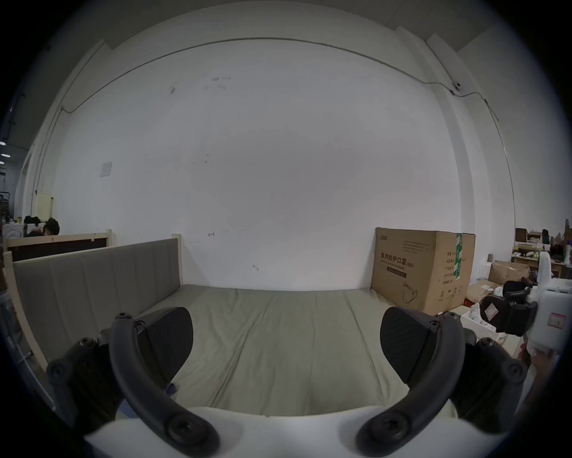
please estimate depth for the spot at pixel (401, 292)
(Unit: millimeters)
~861mm
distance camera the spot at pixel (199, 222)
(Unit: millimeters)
~1136mm
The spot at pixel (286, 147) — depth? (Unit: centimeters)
~117.3cm
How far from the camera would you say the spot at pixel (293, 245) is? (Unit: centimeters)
~119.7cm
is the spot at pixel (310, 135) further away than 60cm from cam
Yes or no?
Yes
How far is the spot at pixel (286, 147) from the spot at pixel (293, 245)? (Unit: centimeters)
~73.2cm
